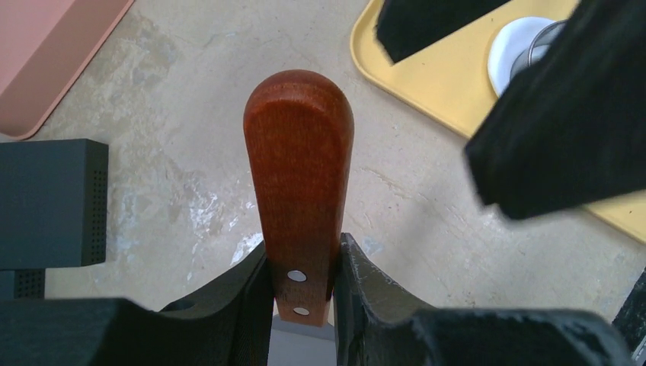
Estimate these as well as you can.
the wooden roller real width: 24 mm.
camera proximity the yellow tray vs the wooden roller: The wooden roller.
